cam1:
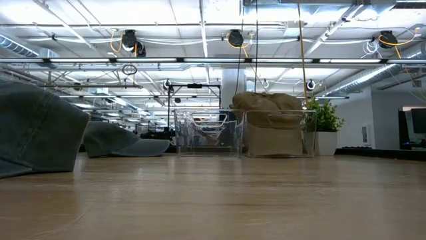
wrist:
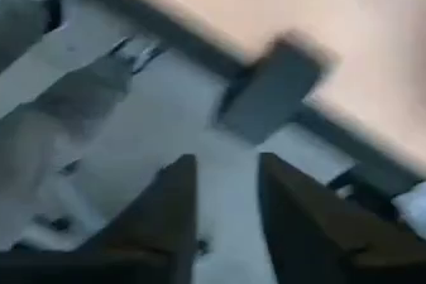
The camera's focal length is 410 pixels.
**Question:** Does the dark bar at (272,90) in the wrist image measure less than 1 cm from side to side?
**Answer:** No

